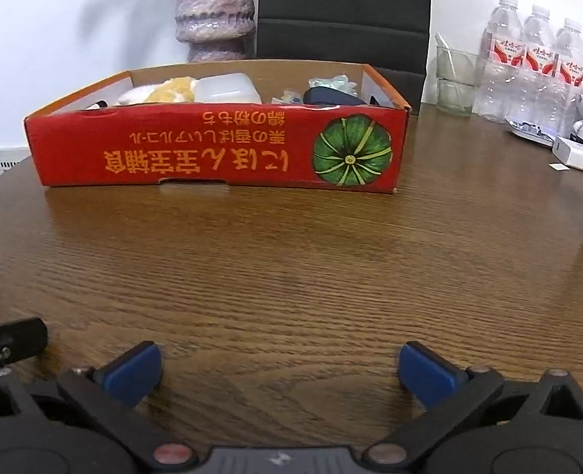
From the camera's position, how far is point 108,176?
0.906ft

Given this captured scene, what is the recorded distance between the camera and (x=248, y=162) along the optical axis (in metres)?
0.27

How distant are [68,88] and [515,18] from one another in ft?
3.08

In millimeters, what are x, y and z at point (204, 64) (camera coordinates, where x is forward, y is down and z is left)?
(427, -224, 111)

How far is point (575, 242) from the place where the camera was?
0.23m

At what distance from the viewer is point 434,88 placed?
54.1 cm

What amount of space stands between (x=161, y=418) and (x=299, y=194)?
186mm

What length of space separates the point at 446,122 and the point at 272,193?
0.33 meters

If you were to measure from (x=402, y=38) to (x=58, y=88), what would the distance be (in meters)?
0.79

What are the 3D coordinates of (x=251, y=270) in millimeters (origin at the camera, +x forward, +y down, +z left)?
(198, 18, 22)

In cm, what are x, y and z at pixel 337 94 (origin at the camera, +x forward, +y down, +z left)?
(33.5, -13.8, -4.4)

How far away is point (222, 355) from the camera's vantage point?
15.0cm

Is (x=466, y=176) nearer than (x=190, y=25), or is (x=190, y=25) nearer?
(x=466, y=176)

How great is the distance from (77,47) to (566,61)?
3.178 feet

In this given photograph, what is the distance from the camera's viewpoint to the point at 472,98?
494mm

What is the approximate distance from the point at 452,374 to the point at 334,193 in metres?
0.20

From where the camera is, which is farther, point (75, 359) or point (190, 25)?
point (190, 25)

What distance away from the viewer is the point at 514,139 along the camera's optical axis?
443mm

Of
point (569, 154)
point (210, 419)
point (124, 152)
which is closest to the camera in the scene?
point (210, 419)

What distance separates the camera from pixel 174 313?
6.68 inches

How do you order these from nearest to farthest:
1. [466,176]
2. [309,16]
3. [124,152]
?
[124,152], [466,176], [309,16]

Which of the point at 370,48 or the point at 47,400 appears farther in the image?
the point at 370,48

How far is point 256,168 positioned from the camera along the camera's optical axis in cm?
26.8
